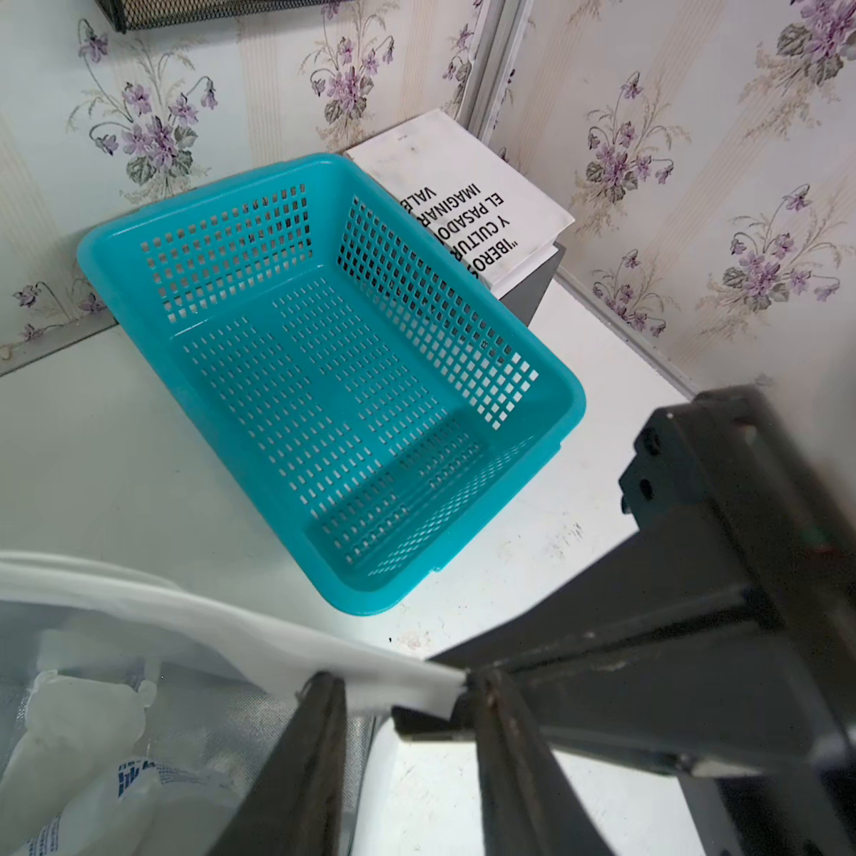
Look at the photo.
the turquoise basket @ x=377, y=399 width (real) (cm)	35.4
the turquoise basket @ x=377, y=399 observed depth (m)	0.472
